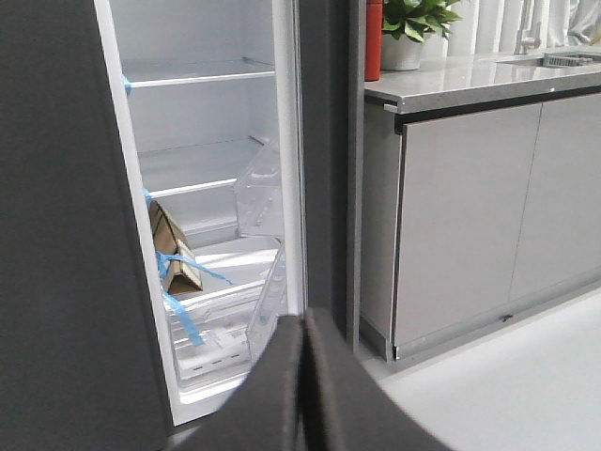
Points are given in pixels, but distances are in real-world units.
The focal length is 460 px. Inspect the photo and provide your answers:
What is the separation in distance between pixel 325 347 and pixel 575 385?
1.539 metres

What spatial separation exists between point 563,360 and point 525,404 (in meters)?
0.254

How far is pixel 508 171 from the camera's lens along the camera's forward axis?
1338 millimetres

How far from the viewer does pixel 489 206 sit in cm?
134.8

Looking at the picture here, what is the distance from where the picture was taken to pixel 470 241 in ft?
4.459

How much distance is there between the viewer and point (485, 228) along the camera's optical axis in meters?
1.375

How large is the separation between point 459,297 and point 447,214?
0.303m

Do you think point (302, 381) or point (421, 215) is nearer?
point (302, 381)

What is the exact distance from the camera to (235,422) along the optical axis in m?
0.069

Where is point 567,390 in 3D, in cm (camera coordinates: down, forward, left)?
(49.8, 132.4, -75.2)

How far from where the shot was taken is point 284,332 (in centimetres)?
10.1

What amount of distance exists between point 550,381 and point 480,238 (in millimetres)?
460

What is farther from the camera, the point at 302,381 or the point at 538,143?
the point at 538,143

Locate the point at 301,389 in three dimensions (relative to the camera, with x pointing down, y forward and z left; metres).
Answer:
(0.034, 0.091, 0.000)

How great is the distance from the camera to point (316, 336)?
97mm

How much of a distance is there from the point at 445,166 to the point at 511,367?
0.679 m

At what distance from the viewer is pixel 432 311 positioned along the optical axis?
4.481ft

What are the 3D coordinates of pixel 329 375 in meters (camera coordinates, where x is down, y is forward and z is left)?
(0.029, 0.083, -0.004)

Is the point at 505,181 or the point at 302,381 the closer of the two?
the point at 302,381

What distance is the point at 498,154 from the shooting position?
1292mm

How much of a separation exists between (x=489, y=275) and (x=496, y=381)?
1.023ft
